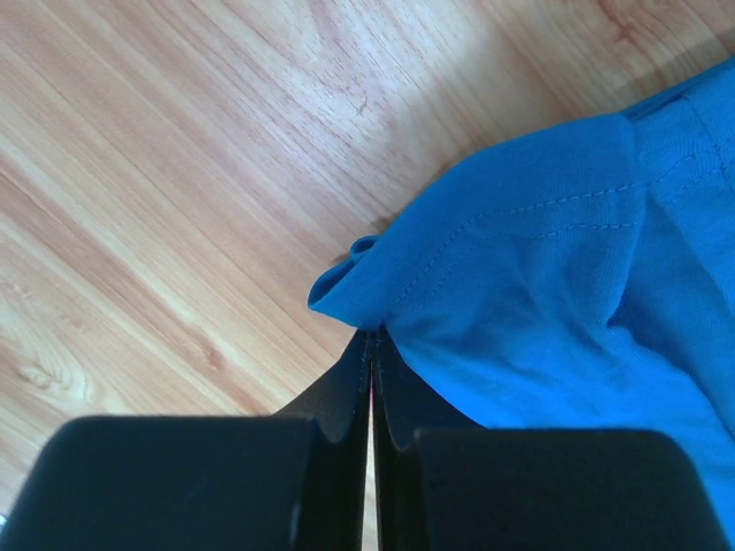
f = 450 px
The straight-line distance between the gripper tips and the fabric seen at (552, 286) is 59 mm.
